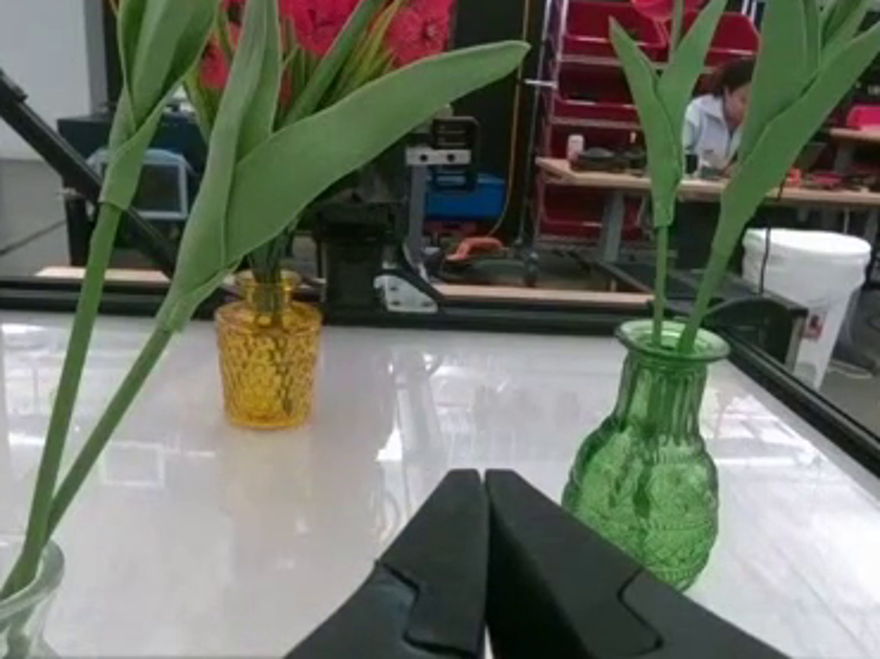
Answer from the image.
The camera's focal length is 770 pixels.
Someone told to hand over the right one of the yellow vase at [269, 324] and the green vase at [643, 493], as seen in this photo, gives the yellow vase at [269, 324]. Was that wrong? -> yes
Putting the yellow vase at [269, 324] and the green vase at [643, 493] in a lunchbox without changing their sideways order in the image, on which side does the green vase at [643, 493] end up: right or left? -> right
